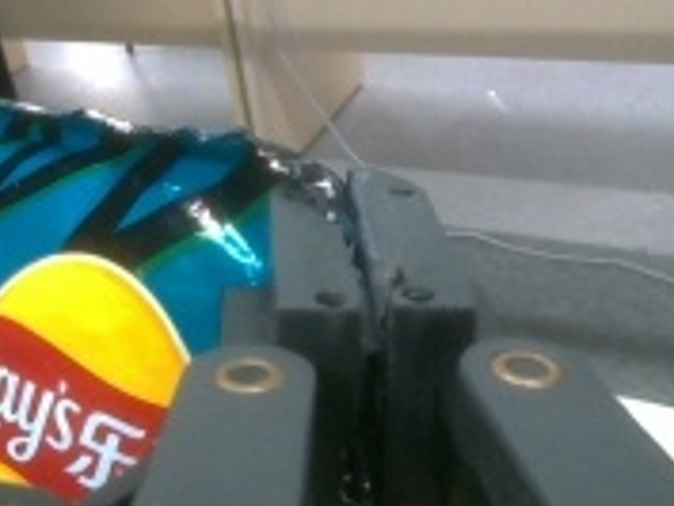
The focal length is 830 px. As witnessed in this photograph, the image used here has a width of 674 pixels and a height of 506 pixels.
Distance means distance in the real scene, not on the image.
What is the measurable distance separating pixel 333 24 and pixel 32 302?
55.34 inches

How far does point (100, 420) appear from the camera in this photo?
127 millimetres

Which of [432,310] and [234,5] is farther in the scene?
[234,5]

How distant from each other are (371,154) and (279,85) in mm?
296

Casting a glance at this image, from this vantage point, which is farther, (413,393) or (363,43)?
(363,43)

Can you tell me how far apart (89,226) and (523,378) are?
88 mm

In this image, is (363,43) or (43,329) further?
(363,43)

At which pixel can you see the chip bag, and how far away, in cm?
(66, 298), 13.4 cm

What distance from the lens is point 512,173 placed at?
5.655ft

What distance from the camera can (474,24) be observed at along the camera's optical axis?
1390 millimetres

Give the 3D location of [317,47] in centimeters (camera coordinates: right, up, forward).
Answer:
(-3.7, 38.3, 151.8)

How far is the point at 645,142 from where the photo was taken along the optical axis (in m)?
1.770

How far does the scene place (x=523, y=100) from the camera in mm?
1966

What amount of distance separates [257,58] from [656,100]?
938mm

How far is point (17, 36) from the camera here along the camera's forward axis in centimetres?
174.2

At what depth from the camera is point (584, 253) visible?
1497 mm

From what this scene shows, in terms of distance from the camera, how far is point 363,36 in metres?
1.470

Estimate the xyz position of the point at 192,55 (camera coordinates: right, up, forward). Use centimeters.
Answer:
(-42.8, 58.5, 238.2)
